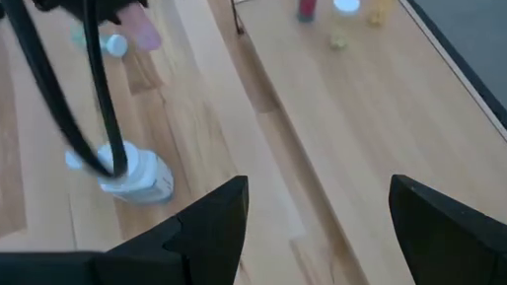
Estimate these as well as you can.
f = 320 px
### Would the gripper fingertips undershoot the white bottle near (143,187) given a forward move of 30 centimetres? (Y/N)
N.

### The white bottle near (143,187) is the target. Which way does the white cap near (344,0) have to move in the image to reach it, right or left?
Left.

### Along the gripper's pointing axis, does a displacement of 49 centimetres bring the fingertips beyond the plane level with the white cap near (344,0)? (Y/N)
Y.

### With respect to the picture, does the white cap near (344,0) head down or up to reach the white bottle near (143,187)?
Down.

